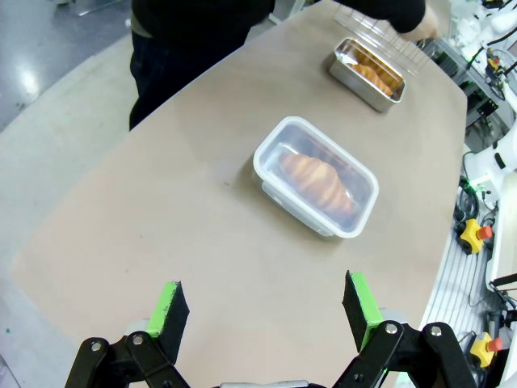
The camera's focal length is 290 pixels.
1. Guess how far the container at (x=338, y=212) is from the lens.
44.5 cm
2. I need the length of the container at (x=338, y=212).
19.1 cm
